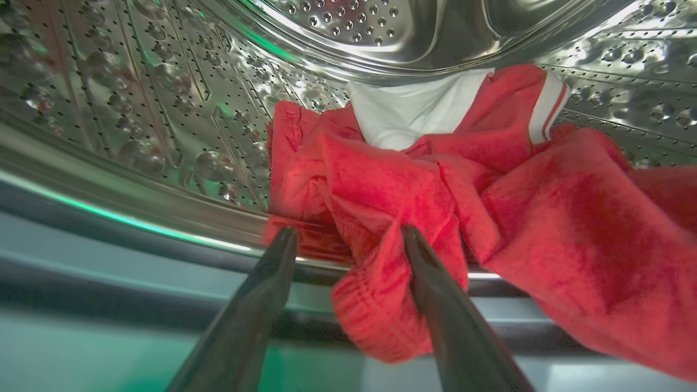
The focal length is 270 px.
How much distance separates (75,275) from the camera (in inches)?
3.40

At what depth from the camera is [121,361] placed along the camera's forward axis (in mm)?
84

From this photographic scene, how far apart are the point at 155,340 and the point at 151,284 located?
2.0 centimetres

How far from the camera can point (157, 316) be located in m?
0.09

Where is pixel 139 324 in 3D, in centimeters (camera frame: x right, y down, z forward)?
(-7.4, 4.0, 9.1)

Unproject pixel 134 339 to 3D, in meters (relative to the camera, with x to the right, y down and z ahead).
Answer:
(-0.074, 0.044, 0.088)

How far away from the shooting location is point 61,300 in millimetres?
82

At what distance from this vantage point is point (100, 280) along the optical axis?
0.09 m

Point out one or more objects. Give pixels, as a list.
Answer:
- steel drum (164,81)

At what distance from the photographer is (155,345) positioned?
3.55 inches

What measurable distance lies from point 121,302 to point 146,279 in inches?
0.41

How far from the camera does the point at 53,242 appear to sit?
8.6 cm

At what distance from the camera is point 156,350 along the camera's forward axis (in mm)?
90
